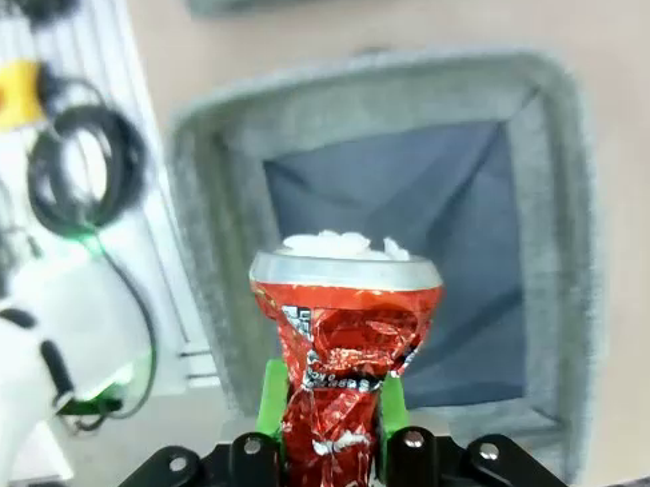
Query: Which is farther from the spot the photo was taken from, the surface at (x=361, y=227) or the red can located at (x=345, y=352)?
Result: surface at (x=361, y=227)
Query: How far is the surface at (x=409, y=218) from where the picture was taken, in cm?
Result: 31.5
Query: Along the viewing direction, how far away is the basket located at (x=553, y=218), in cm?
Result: 28.4
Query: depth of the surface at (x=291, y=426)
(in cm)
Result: 11.5
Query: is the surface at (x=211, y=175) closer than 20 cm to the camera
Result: no
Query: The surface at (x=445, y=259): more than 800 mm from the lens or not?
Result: no
